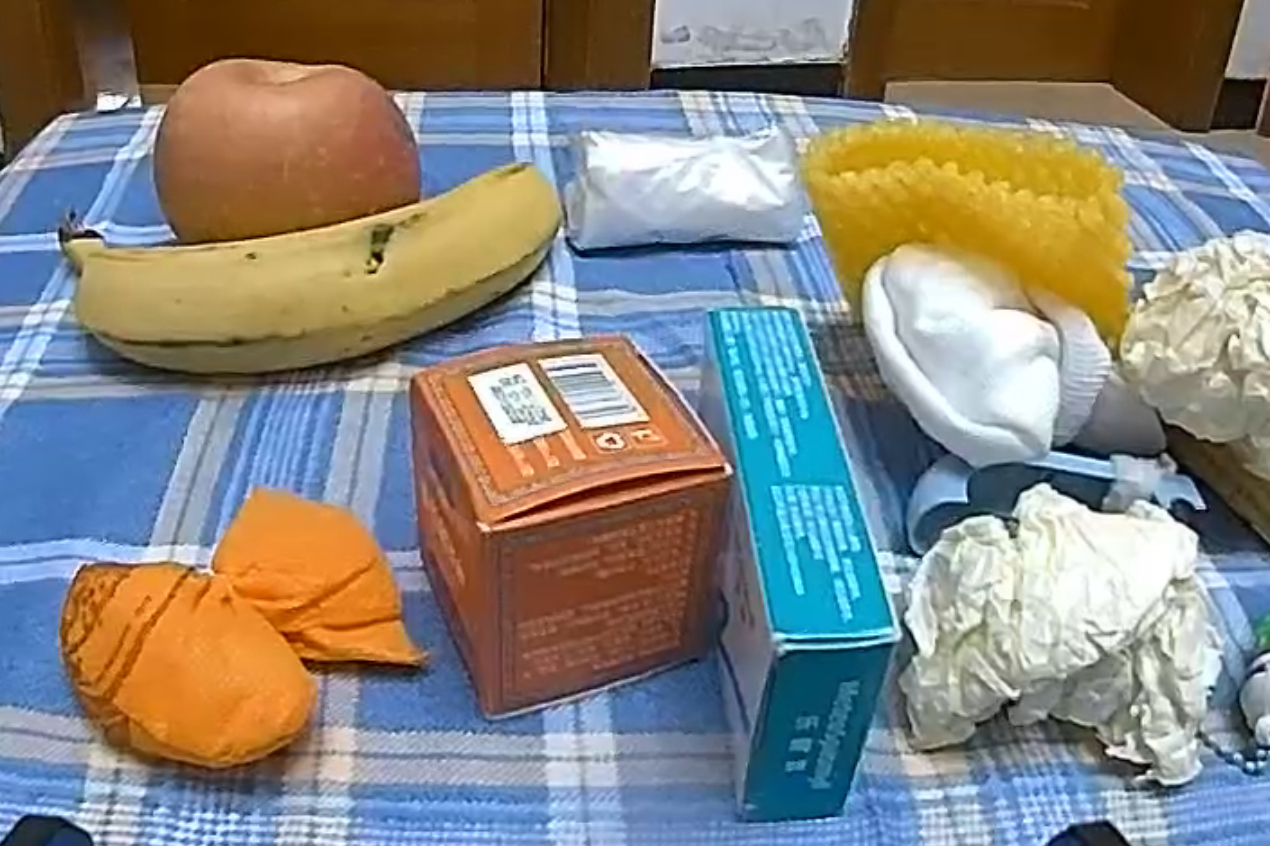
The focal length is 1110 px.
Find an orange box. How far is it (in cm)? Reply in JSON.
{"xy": [566, 483], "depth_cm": 17.5}
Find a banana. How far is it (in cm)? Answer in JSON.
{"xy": [316, 296], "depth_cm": 25.9}
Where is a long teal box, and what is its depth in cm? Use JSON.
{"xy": [806, 629], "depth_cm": 15.6}
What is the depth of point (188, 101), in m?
0.273
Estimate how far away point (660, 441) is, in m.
0.184
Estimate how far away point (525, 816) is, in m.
0.186
